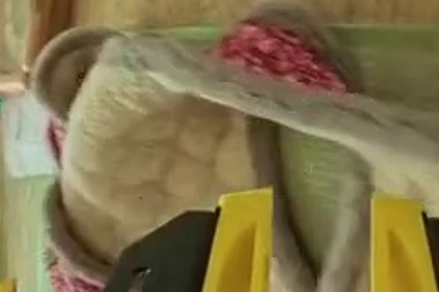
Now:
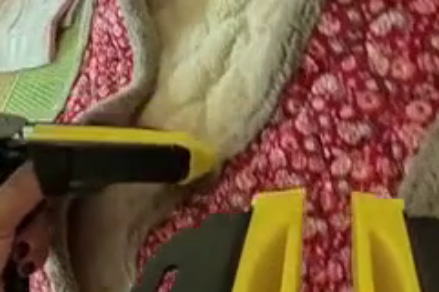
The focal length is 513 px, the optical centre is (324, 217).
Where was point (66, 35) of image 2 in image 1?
[60, 144]
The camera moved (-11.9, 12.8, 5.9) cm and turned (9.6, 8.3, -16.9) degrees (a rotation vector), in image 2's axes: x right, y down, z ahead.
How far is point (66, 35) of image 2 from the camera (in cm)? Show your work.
Match in image 1: (60, 144)
Lens distortion: too large to triangulate
Depth: about 64.4 cm
